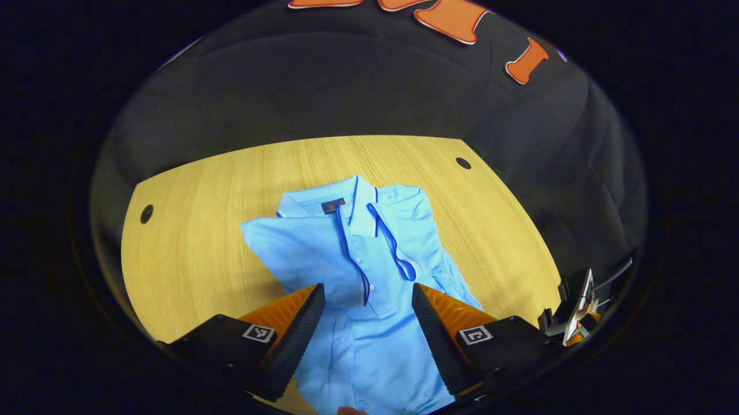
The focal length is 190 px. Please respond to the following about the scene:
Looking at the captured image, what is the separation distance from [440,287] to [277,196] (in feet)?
1.069

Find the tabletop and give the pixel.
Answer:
(190,248)

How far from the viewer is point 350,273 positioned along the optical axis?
0.237 m

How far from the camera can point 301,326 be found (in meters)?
0.087

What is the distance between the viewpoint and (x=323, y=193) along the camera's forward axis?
314 mm

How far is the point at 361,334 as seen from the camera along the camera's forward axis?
19.1cm

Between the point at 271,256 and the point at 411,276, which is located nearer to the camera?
the point at 271,256

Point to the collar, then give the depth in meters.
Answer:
(358, 202), 0.309 meters

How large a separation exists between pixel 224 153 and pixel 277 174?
0.185 meters

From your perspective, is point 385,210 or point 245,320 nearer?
point 245,320

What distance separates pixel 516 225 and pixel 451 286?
1.080ft

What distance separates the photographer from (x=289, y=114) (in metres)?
0.309

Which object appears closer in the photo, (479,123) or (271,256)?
(271,256)

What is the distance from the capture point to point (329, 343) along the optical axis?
17.1cm

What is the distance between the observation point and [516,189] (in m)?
0.619

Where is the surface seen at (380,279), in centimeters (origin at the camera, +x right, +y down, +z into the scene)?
(1.6, 11.2, 24.7)

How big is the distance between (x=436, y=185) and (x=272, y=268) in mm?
381

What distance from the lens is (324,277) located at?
0.737ft

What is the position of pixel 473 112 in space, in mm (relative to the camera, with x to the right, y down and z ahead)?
(328, -352, 431)
